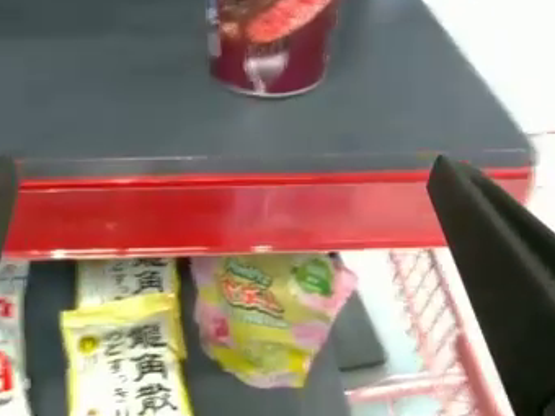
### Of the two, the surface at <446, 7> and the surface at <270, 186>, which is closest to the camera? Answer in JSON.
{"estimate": "surface at <270, 186>"}

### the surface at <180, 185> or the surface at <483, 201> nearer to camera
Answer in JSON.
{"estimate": "surface at <483, 201>"}

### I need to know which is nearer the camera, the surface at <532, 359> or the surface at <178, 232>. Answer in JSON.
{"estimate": "surface at <532, 359>"}

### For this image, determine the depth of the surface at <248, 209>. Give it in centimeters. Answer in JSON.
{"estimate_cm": 25.6}

